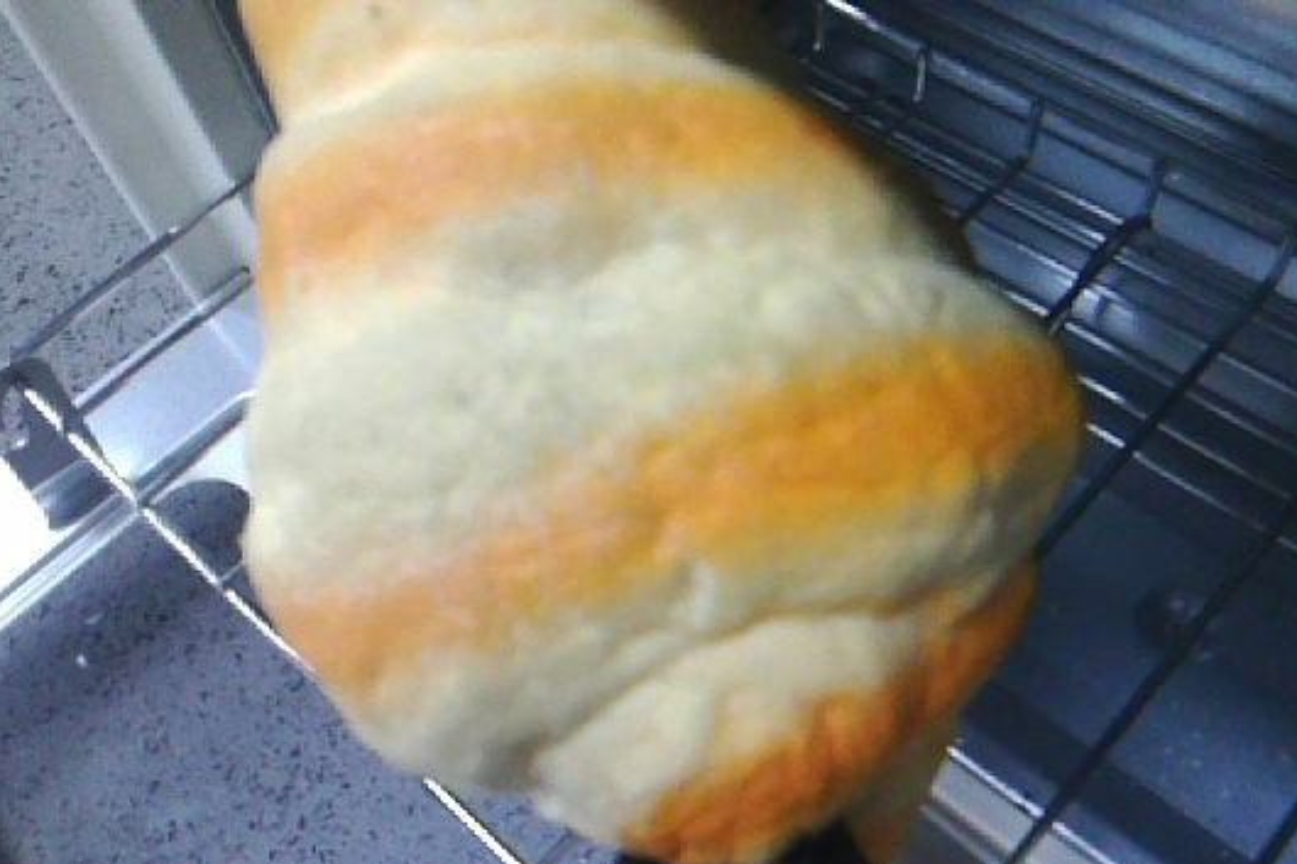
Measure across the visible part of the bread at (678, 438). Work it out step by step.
Physical span ≈ 7.3 cm
Endpoints: (250, 438), (1077, 438)
Span in the image = 1077 - 250 = 827 px
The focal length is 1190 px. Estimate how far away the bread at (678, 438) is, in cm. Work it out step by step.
Distance from the camera = focal length * physical span / span in the image = 1190 * 7.3 / 827 = 10.5 cm
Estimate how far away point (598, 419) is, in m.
0.10
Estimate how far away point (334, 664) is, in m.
0.10
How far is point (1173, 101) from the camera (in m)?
0.24
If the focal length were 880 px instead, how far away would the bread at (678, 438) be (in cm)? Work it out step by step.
Distance from the camera = focal length * physical span / span in the image = 880 * 7.3 / 827 = 7.8 cm
